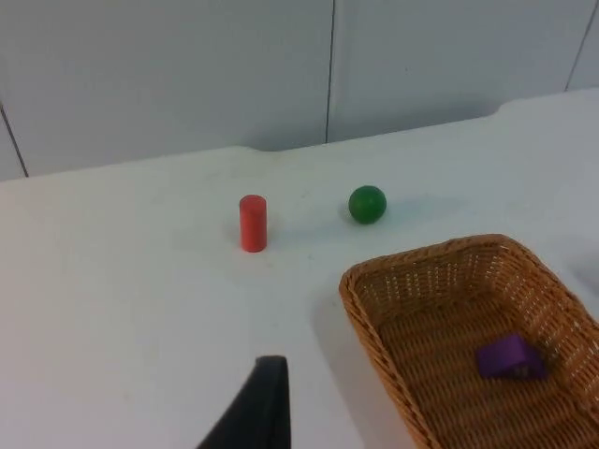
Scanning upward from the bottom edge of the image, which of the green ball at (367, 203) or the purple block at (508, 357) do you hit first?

the purple block

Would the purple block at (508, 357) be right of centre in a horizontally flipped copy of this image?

no

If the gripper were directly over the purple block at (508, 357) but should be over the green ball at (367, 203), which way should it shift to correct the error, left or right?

left

